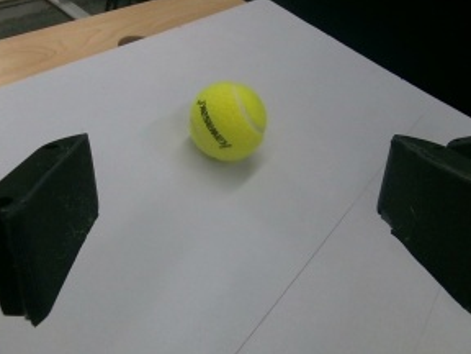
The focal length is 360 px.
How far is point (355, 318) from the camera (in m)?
0.253
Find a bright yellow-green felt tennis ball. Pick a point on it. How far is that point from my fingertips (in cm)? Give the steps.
Where the fingertips would meet: at (231, 169), depth ≈ 10.8 cm
Bright yellow-green felt tennis ball: at (229, 112), depth ≈ 27.6 cm
Ahead = object depth - fingertip depth = 27.6 - 10.8 = 16.8 cm
Right of the fingertips ≈ 0.6 cm
Down from the fingertips ≈ -5.2 cm
Total distance = sqrt(ahead^2 + right^2 + down^2) = sqrt(16.8^2 + 0.6^2 + (-5.2)^2) = 17.6 cm
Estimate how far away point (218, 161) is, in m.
0.318
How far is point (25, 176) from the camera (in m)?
0.076
